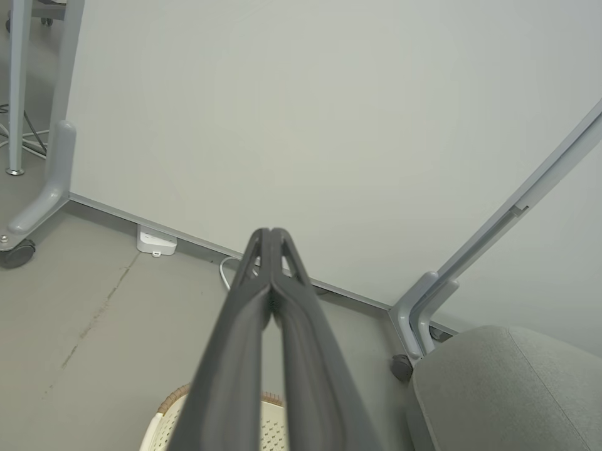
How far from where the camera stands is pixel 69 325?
530 mm

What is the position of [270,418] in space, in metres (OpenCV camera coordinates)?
(-0.045, 0.289, 0.460)

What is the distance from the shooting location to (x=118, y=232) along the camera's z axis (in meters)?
0.752

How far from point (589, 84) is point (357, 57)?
1.578ft

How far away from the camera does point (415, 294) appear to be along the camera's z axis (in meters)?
0.915

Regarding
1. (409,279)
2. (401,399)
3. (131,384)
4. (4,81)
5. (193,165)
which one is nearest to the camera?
(131,384)

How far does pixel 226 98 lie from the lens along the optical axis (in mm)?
584

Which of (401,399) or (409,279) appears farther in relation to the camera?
(409,279)

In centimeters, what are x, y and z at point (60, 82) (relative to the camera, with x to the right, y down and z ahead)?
(-46.5, -27.9, 54.0)

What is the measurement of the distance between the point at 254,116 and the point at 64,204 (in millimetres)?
489

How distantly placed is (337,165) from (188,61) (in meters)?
0.364

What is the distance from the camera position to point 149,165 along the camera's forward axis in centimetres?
64.9

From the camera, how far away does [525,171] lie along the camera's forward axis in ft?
2.363

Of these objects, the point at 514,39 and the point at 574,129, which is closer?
the point at 514,39

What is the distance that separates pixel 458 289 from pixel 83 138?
3.413 feet

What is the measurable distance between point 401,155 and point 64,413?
76.4 cm

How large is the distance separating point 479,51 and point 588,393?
23.81 inches

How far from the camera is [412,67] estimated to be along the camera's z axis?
0.579 metres

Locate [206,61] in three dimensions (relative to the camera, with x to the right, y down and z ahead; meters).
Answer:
(-0.174, -0.307, 0.545)

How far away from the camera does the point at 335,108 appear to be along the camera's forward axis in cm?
61.2

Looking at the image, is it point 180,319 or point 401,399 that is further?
point 401,399

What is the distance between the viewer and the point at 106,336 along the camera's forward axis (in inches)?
21.64

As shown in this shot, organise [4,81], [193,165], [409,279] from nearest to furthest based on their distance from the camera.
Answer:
1. [193,165]
2. [409,279]
3. [4,81]
